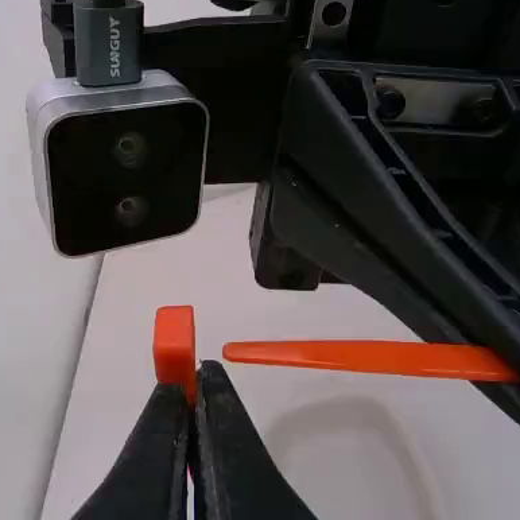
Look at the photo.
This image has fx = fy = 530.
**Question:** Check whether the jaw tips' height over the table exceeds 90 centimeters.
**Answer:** No.

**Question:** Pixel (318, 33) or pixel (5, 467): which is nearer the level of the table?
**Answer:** Pixel (5, 467).

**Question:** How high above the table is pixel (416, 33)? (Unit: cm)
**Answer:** 44 centimeters.

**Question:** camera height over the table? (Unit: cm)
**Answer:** 48 centimeters.

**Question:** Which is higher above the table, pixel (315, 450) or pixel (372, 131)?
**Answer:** Pixel (372, 131).

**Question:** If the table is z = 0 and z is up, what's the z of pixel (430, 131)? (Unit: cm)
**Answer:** 42 centimeters.

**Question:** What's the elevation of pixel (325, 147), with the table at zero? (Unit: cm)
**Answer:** 43 centimeters.

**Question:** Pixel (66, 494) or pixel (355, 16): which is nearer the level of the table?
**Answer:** Pixel (66, 494).

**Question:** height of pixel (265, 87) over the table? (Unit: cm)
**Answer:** 43 centimeters.

